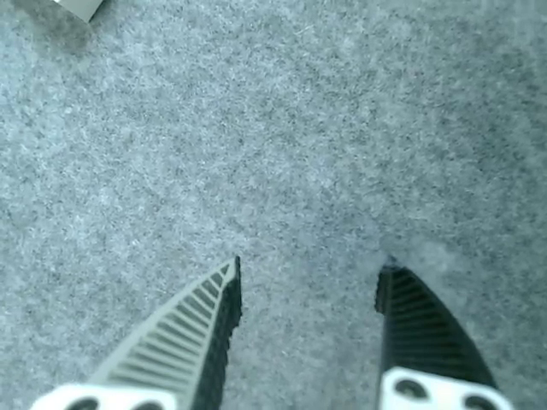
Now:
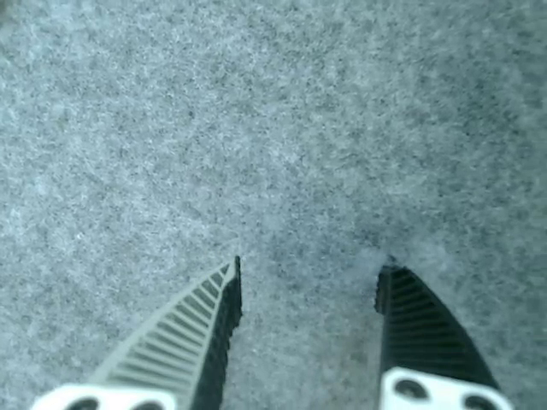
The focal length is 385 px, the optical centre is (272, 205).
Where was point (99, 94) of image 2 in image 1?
[162, 120]
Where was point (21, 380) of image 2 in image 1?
[71, 370]
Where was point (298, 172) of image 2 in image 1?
[331, 196]
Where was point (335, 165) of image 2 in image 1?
[364, 191]
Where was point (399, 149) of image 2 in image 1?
[421, 180]
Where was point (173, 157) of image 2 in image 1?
[223, 177]
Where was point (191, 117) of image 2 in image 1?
[241, 144]
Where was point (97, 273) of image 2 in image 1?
[147, 276]
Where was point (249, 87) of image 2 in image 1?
[293, 121]
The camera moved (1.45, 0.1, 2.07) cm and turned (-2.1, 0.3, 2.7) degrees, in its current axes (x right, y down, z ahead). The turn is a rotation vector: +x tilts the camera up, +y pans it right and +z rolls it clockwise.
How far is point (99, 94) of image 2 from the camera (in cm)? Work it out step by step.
In image 1: (162, 120)
Lens distortion: small
With the camera's turn undone = (162, 120) rotated by (2.1, -0.3, -2.7) degrees = (155, 110)
Parallax in x = 155 - 99 = 56 px
Pixels from centre = 155 - 272 = -117 px
Depth = (focal length * move right - pixels from centre * move ahead) / parallax = (385 * 1.45 - (-117) * 2.07) / 56 = (558.25 - (-242.19)) / 56 = 800.44 / 56 = 14.3 cm
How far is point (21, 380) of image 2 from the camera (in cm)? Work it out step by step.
In image 1: (71, 370)
Lens distortion: small
With the camera's turn undone = (71, 370) rotated by (2.1, -0.3, -2.7) degrees = (79, 363)
Parallax in x = 79 - 21 = 58 px
Pixels from centre = 79 - 272 = -193 px
Depth = (focal length * move right - pixels from centre * move ahead) / parallax = (385 * 1.45 - (-193) * 2.07) / 58 = (558.25 - (-399.51)) / 58 = 957.76 / 58 = 16.5 cm
